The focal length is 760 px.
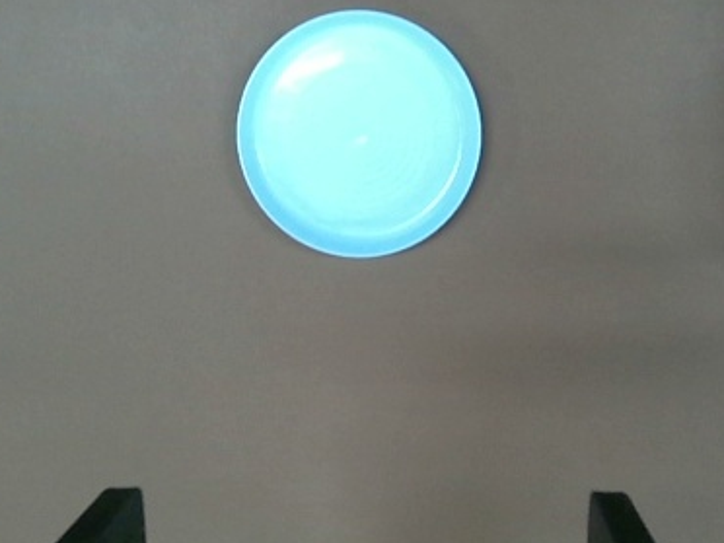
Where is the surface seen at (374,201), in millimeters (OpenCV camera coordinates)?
(11, -56, 595)

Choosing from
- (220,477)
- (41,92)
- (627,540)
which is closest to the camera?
(627,540)

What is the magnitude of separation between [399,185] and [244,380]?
0.678ft

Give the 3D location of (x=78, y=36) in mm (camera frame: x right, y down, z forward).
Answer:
(-217, -182, 590)

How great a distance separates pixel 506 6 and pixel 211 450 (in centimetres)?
43.4

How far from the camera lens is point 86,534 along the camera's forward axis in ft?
0.441

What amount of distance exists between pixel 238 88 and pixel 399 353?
0.810ft

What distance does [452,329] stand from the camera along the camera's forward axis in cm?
61.6

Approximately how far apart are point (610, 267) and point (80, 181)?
429 millimetres

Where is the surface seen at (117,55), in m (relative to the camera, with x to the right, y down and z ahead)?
(-0.188, -0.167, 0.590)

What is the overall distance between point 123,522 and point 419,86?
18.91 inches

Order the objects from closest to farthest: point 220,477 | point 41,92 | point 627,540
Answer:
point 627,540 < point 41,92 < point 220,477

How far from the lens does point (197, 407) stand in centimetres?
64.3

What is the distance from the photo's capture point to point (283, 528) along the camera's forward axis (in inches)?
25.96

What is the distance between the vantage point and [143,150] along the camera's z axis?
604 millimetres

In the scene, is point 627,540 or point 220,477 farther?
point 220,477

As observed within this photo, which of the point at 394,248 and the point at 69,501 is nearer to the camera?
the point at 394,248

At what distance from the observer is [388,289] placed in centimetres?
61.3

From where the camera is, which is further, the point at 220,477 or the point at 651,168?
the point at 220,477

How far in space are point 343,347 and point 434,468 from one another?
13.0cm

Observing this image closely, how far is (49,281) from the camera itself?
63.0 centimetres

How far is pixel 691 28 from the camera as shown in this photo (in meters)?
0.558

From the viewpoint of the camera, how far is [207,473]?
65.4 centimetres
